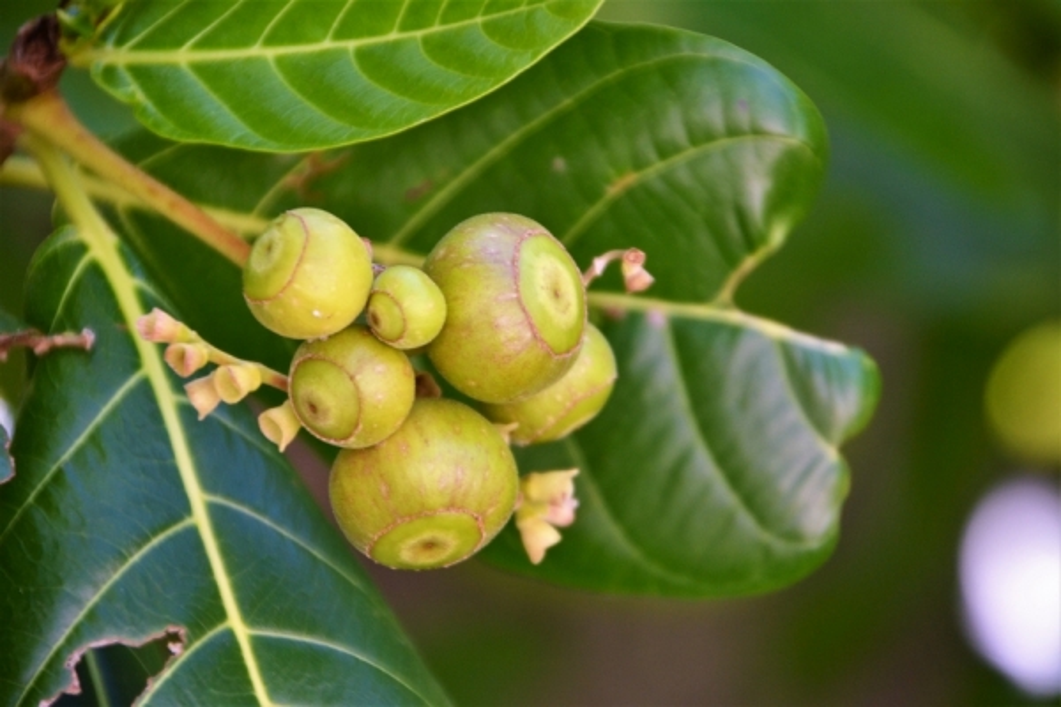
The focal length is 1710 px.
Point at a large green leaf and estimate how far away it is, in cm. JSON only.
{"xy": [681, 347], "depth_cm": 23.2}
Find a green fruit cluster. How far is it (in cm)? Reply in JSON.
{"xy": [464, 336], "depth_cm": 17.4}
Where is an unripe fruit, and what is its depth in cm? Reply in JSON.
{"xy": [506, 308], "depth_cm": 17.3}
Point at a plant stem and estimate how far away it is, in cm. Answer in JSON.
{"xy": [122, 172], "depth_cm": 19.6}
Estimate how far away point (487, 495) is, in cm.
17.8
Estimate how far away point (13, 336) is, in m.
0.191
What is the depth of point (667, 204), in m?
0.221
